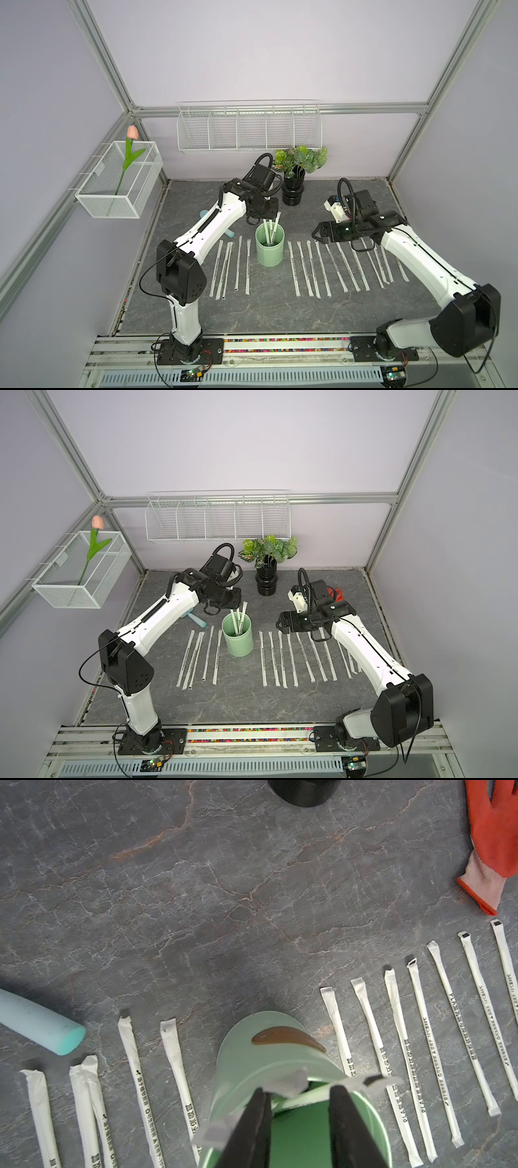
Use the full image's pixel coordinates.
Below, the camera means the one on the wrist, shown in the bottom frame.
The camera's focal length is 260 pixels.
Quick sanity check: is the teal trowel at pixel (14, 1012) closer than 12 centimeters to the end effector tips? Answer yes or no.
No.
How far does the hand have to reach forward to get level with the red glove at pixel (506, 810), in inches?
Approximately 12.8 inches.
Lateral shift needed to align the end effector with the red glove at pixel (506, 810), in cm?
28.0 centimeters to the right.
